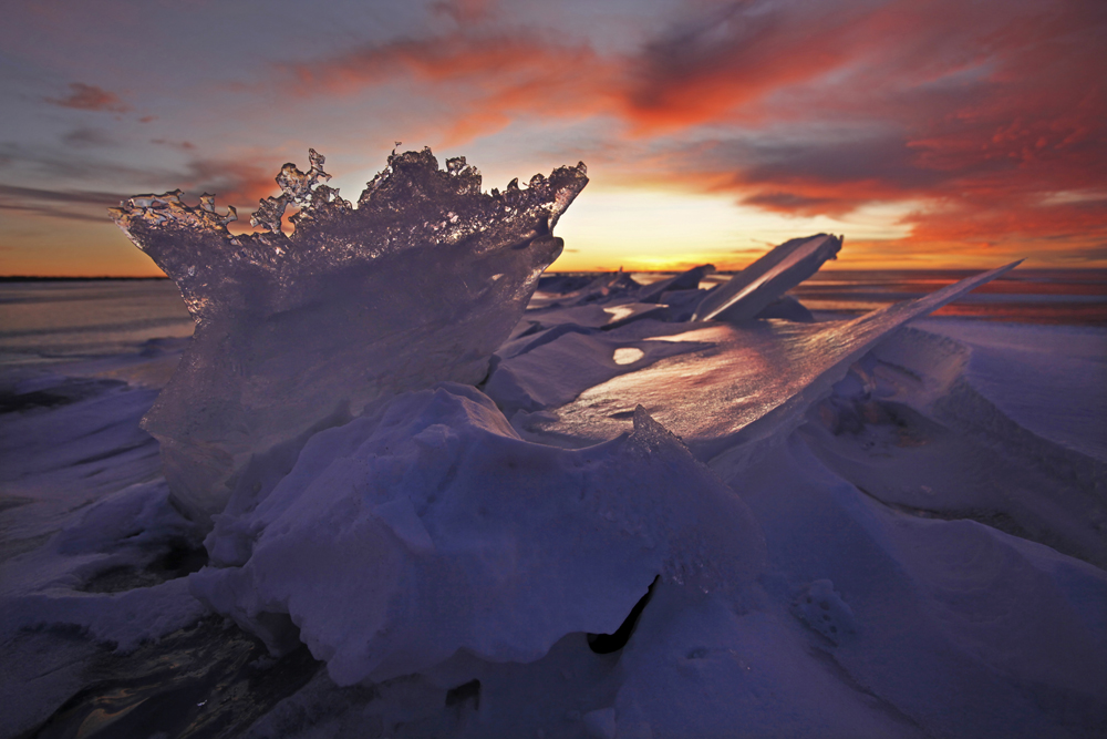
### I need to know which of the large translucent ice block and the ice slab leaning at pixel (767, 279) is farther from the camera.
The ice slab leaning.

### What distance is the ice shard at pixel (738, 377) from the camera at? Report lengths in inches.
45.9 in.

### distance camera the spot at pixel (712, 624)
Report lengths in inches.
24.0 in.

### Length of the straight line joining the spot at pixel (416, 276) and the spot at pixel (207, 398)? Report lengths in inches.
14.9 in.

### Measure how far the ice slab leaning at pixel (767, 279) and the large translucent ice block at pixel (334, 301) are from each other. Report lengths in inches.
56.0 in.

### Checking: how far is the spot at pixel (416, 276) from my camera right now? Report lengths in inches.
37.7 in.

